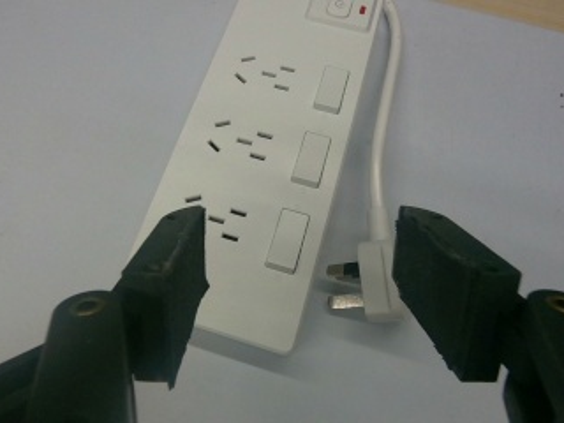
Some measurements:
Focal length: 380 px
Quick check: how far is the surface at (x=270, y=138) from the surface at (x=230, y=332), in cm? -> Close to 9.7 cm.
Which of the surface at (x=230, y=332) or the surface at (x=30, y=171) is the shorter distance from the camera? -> The surface at (x=230, y=332) is closer to the camera.
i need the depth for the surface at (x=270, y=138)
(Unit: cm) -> 19.8 cm.
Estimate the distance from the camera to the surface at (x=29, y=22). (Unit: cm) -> It's roughly 25.0 cm from the lens.
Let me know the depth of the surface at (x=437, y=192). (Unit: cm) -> It's 21.7 cm away.
